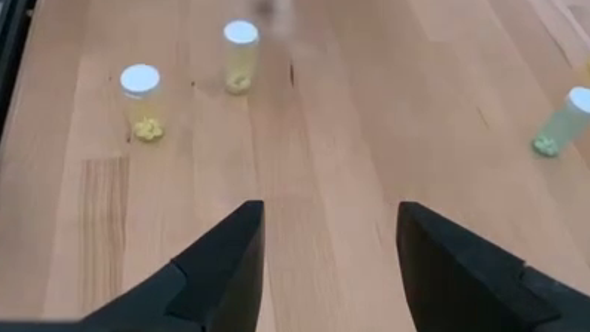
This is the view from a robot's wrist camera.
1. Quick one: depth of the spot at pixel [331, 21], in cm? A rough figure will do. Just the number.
48
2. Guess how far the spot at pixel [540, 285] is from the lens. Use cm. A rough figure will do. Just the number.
7
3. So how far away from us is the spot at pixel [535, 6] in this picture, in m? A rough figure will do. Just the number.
0.54
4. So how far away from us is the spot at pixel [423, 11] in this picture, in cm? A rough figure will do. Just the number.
51
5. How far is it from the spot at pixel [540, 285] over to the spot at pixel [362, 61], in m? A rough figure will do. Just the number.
0.41
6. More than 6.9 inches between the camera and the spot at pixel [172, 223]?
yes
